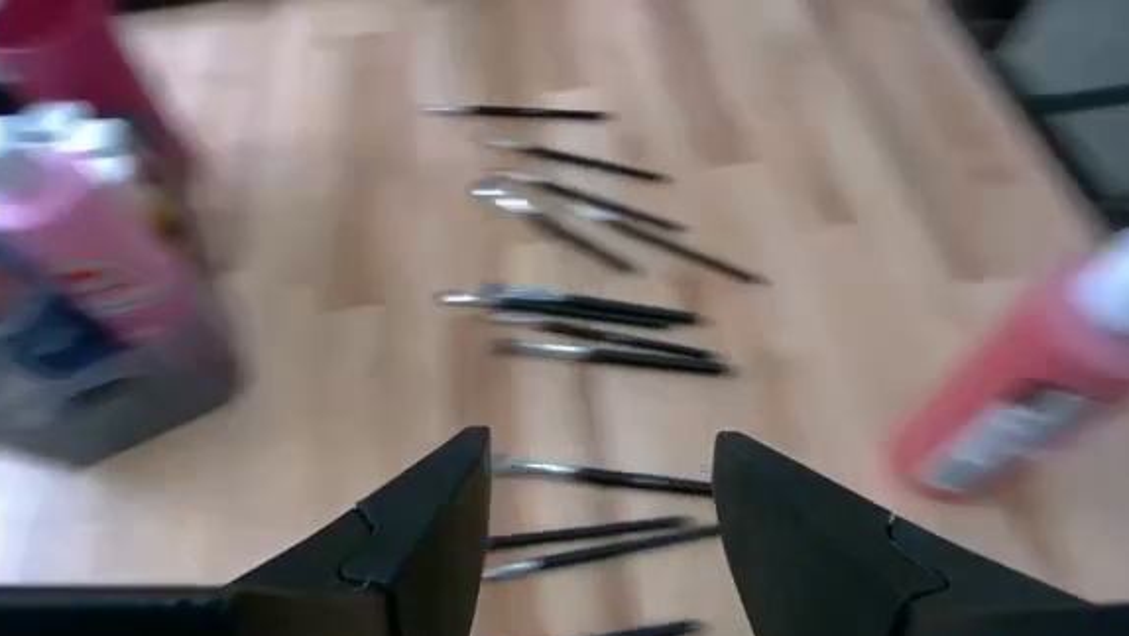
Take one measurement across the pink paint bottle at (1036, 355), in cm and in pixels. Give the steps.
Physical span: about 4.6 cm
Edge pixels: (1011, 315), (1081, 427)
Apparent span = sqrt((1081 - 1011)^2 + (427 - 315)^2) = 132 px
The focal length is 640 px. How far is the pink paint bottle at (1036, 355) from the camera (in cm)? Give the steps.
Distance from the camera = focal length * physical span / apparent span = 640 * 4.6 / 132 = 22.3 cm
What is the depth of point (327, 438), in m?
0.365
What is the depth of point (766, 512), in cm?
8.5
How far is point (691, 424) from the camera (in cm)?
34.9
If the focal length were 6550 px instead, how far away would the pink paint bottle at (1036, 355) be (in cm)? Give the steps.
Distance from the camera = focal length * physical span / apparent span = 6550 * 4.6 / 132 = 228.3 cm
